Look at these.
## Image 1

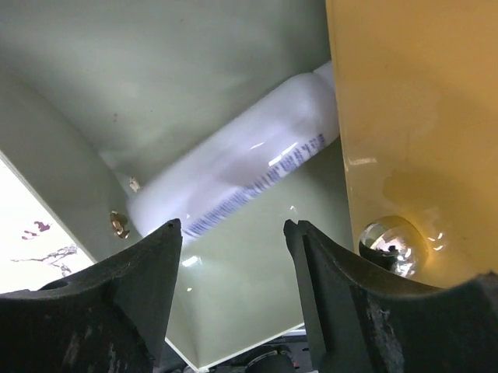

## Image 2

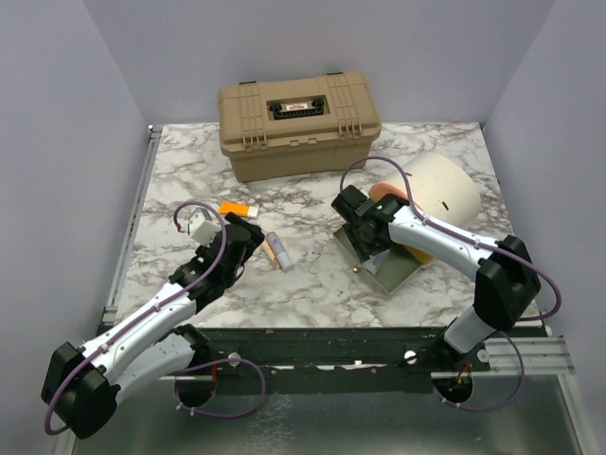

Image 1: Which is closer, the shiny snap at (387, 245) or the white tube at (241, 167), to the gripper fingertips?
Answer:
the white tube
